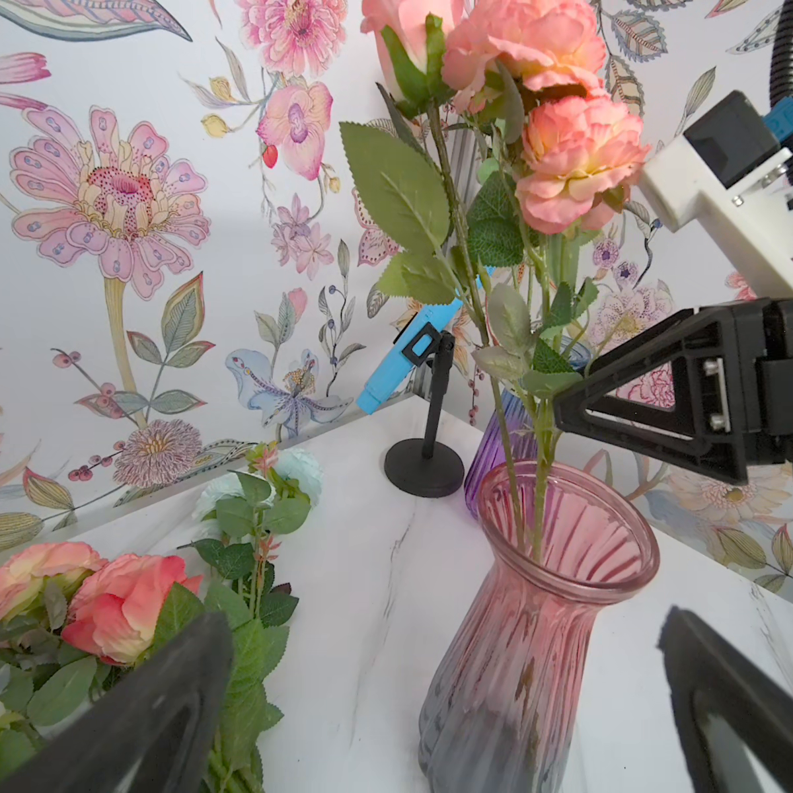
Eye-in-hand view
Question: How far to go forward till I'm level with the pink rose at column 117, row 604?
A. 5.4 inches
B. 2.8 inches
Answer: A

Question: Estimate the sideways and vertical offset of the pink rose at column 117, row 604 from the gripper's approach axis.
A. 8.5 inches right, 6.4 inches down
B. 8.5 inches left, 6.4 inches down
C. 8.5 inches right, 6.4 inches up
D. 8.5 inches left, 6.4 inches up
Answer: B

